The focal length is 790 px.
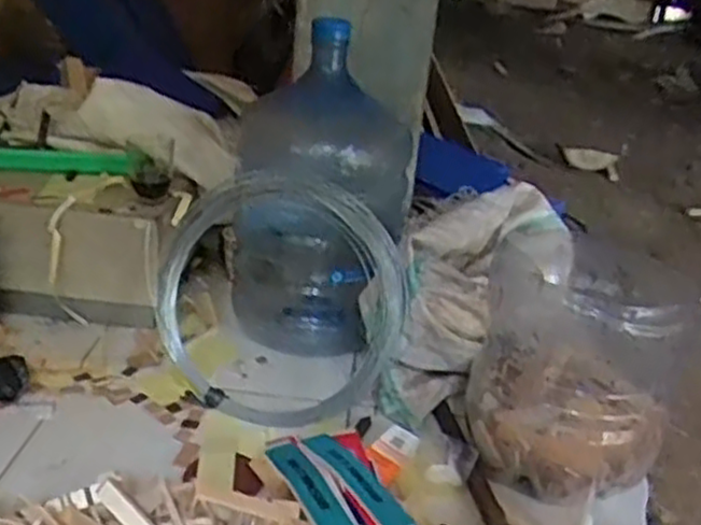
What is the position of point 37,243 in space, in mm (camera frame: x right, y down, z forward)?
(-446, -27, 1121)

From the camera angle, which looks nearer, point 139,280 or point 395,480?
point 395,480

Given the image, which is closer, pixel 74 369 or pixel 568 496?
pixel 568 496

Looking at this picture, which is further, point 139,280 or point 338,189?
point 139,280

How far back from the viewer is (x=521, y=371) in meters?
0.915

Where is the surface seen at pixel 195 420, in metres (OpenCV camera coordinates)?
(-0.203, 0.207, 1.035)

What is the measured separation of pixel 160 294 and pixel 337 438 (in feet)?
1.044

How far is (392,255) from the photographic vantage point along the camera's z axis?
1002 mm

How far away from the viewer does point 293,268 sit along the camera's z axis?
3.753ft

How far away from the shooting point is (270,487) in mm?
911

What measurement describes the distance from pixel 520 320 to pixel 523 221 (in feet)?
1.827

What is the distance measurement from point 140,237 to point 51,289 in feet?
0.534

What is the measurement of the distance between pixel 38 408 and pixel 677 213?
188.8 centimetres

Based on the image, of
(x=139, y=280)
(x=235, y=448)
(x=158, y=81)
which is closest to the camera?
(x=235, y=448)

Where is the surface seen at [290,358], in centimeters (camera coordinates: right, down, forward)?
(-9.0, 14.4, 118.4)

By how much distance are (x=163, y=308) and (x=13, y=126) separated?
0.411 m

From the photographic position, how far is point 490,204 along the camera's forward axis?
126.8cm

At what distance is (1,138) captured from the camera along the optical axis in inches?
47.96

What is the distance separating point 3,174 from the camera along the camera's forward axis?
1.188 meters

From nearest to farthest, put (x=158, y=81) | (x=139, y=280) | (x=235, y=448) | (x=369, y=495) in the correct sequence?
1. (x=369, y=495)
2. (x=235, y=448)
3. (x=139, y=280)
4. (x=158, y=81)

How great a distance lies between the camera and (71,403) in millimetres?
1040

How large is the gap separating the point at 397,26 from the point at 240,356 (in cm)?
54.1

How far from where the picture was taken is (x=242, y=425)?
1045 millimetres
